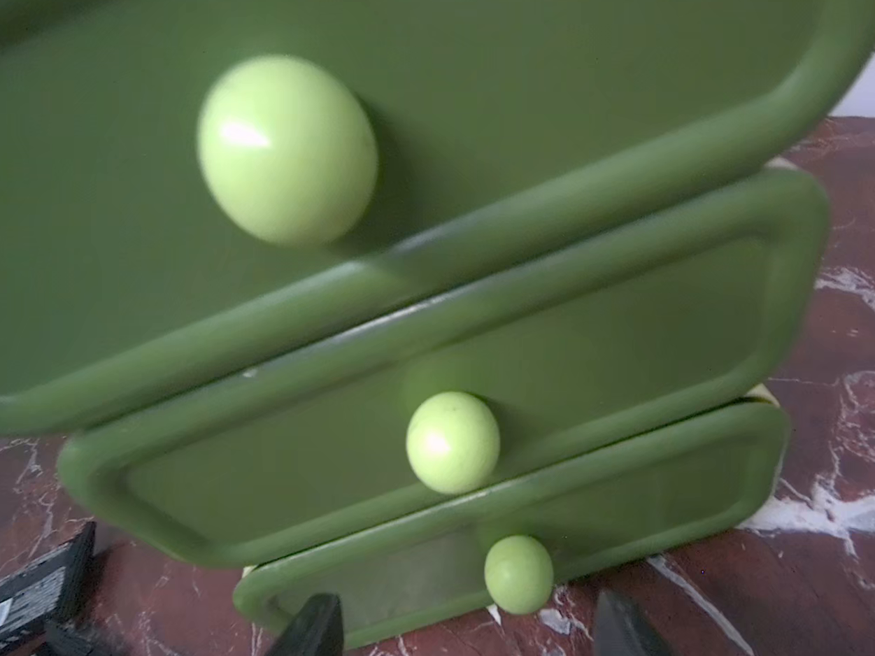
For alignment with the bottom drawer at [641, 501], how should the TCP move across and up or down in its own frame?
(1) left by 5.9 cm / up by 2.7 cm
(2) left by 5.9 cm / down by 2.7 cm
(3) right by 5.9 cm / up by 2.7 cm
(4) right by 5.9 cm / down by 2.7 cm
4
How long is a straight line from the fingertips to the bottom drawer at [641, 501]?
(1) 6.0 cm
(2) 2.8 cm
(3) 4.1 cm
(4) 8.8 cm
4
